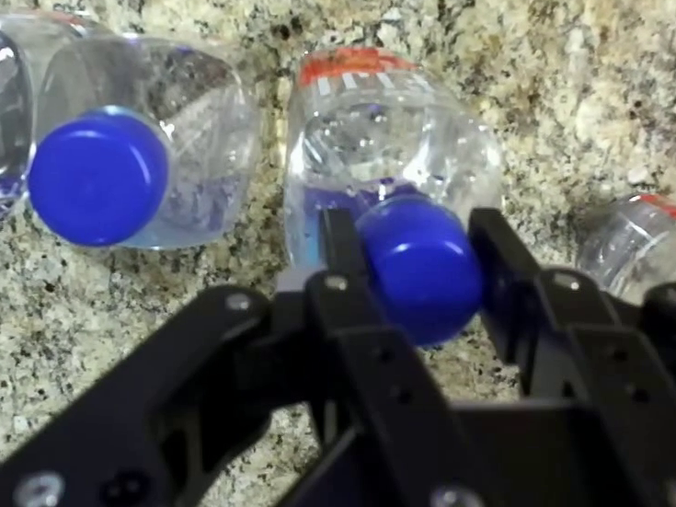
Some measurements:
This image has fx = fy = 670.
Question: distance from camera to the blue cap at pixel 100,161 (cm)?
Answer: 14.8

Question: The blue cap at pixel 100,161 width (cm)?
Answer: 3.0

